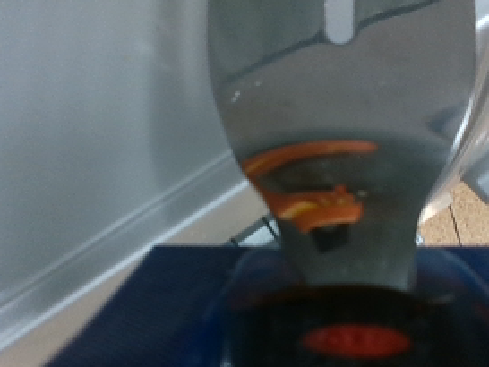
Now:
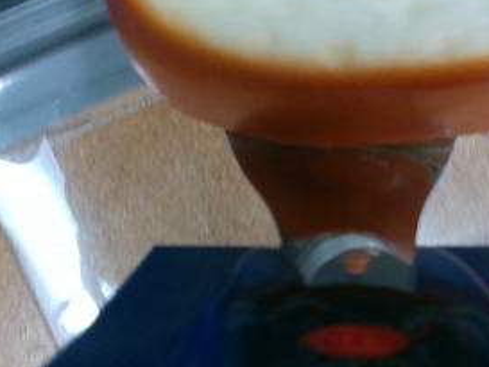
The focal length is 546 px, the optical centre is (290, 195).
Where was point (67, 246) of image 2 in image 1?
out of view
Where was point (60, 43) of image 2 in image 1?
out of view
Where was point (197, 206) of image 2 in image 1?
out of view
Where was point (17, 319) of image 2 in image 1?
out of view
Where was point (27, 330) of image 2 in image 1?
out of view
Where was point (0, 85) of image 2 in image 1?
out of view
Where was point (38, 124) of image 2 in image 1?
out of view
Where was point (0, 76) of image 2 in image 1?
out of view
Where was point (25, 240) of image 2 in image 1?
out of view
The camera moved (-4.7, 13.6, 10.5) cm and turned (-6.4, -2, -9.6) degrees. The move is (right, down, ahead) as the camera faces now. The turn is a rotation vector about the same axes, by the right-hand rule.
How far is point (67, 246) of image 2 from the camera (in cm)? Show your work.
In image 1: out of view, so can't triangulate
Depth ≈ 26.6 cm
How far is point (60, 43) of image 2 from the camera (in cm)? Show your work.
In image 1: out of view, so can't triangulate
Depth ≈ 19.9 cm
